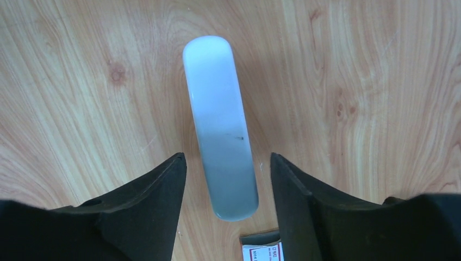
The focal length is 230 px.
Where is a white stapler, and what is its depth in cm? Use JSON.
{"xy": [217, 109], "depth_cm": 12.2}
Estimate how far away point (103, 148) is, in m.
0.170
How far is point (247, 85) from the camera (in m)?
0.170
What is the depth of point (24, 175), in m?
0.170
